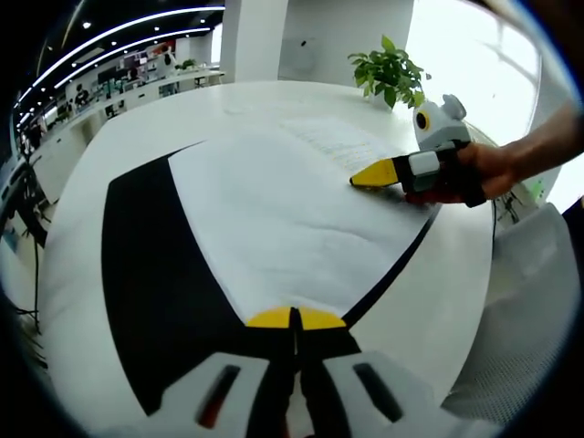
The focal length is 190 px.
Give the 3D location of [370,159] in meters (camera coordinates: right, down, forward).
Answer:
(0.117, -0.093, 0.272)

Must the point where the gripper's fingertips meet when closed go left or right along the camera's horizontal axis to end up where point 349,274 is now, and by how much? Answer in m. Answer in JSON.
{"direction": "right", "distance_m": 0.039}

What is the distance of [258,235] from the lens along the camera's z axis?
0.160 metres

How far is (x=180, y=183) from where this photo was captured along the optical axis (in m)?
0.197

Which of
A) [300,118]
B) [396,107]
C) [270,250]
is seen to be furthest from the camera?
[396,107]

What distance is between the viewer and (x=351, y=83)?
2128mm

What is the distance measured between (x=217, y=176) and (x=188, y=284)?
0.132m

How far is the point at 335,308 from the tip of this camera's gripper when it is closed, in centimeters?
2.7

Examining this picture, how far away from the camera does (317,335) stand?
72 millimetres

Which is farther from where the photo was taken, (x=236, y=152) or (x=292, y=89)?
(x=292, y=89)

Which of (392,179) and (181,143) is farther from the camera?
(181,143)

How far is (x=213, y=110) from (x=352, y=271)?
1.589ft

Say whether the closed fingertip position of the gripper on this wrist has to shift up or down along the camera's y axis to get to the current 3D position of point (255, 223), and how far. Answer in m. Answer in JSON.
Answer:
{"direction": "up", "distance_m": 0.055}

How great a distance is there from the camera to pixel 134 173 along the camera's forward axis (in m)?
0.207

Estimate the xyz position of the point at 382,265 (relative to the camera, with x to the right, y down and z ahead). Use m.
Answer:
(0.076, 0.040, 0.149)

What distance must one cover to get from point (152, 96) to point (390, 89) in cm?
212.6

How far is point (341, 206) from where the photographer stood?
19.1 cm

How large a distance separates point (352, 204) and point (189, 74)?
2.951 m

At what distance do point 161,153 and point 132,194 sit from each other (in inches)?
4.06

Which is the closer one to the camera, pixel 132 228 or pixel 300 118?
pixel 132 228

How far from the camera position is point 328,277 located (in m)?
0.139

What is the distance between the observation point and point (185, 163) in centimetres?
22.6

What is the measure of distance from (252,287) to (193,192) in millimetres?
128

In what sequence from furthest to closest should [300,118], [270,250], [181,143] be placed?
[300,118] → [181,143] → [270,250]

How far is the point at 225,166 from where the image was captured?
0.224m

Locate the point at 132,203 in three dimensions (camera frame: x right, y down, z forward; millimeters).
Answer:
(-191, -18, 168)

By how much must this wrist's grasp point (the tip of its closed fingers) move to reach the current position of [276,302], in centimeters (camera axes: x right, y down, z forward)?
(-1.5, -0.1, 0.7)
